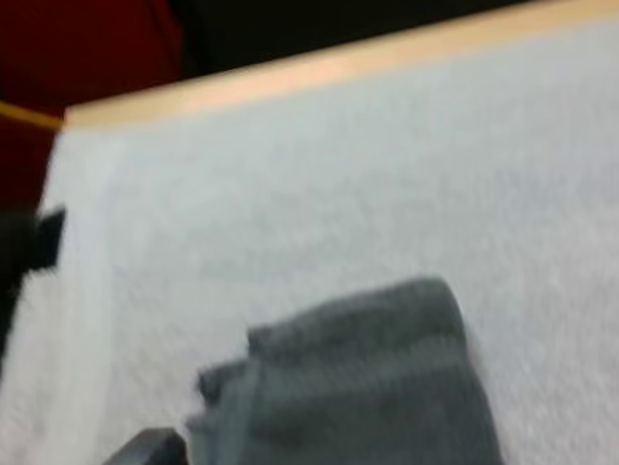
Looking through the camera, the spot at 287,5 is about 125.2 centimeters away.
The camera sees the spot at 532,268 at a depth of 53.2 centimeters.
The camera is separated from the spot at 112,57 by 134.0 centimeters.
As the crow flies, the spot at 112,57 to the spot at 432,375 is 100.1 centimeters.
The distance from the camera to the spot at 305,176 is 66.1 centimeters.
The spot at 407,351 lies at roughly 47.6 centimeters from the camera.
